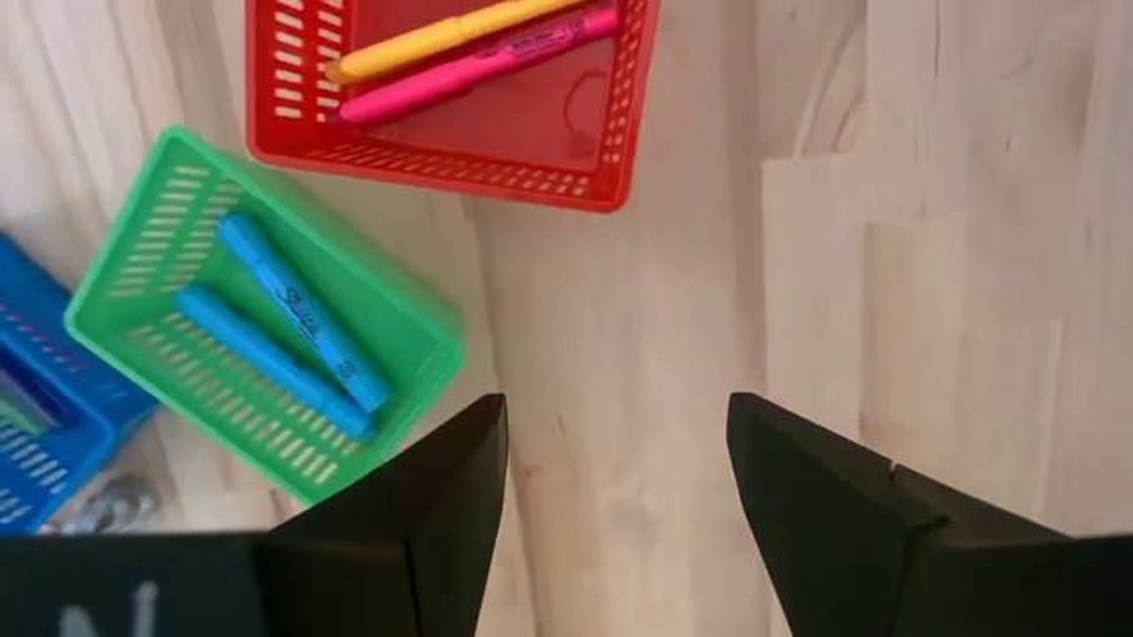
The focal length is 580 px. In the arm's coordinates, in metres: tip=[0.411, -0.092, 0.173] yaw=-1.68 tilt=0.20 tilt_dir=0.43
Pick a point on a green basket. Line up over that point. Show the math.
Green basket: at (142, 230)
Where the gripper would land: (630, 298)
Offset right in the picture ≈ -0.212 m
Offset up in the picture ≈ 0.035 m
Picture right, in the arm's axes = (cos(yaw), sin(yaw)) = (cos(-1.68), sin(-1.68)) = (-0.109, -0.994)
Picture up, in the arm's axes = (-sin(yaw), cos(yaw)) = (0.994, -0.109)
Move = offset right × picture right + offset up × picture up = -0.212 × (-0.109, -0.994) + 0.035 × (0.994, -0.109) = (0.058, 0.207) m
New position = tip + move = (0.411, -0.092) + (0.058, 0.207) = (0.469, 0.115) m
Length of the move = √(0.058² + 0.207²) = 0.215 m
Already lined up (within 0.02 m)? 0.215 ≥ 0.02, so no
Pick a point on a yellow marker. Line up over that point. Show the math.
Yellow marker: at (457, 34)
Where the gripper would land: (630, 298)
Offset right in the picture ≈ -0.076 m
Offset up in the picture ≈ 0.118 m
Picture right, in the arm's axes = (cos(yaw), sin(yaw)) = (cos(-1.68), sin(-1.68)) = (-0.109, -0.994)
Picture up, in the arm's axes = (-sin(yaw), cos(yaw)) = (0.994, -0.109)
Move = offset right × picture right + offset up × picture up = -0.076 × (-0.109, -0.994) + 0.118 × (0.994, -0.109) = (0.126, 0.063) m
New position = tip + move = (0.411, -0.092) + (0.126, 0.063) = (0.537, -0.029) m
Length of the move = √(0.126² + 0.063²) = 0.141 m
Already lined up (within 0.02 m)? 0.141 ≥ 0.02, so no
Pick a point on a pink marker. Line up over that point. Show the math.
Pink marker: at (478, 66)
Where the gripper would land: (630, 298)
Offset right in the picture ≈ -0.068 m
Offset up in the picture ≈ 0.105 m
Picture right, in the arm's axes = (cos(yaw), sin(yaw)) = (cos(-1.68), sin(-1.68)) = (-0.109, -0.994)
Picture up, in the arm's axes = (-sin(yaw), cos(yaw)) = (0.994, -0.109)
Move = offset right × picture right + offset up × picture up = -0.068 × (-0.109, -0.994) + 0.105 × (0.994, -0.109) = (0.112, 0.056) m
New position = tip + move = (0.411, -0.092) + (0.112, 0.056) = (0.523, -0.036) m
Length of the move = √(0.112² + 0.056²) = 0.125 m
Already lined up (within 0.02 m)? 0.125 ≥ 0.02, so no
